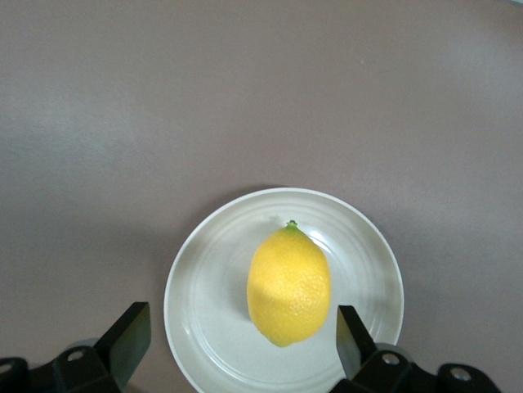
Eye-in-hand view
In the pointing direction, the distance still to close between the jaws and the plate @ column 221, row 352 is 9.9 centimetres.
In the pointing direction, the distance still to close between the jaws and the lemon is 5.5 centimetres.
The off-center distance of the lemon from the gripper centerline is 2.8 centimetres right.
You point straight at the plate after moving 2.7 centimetres left and 7.7 centimetres down.
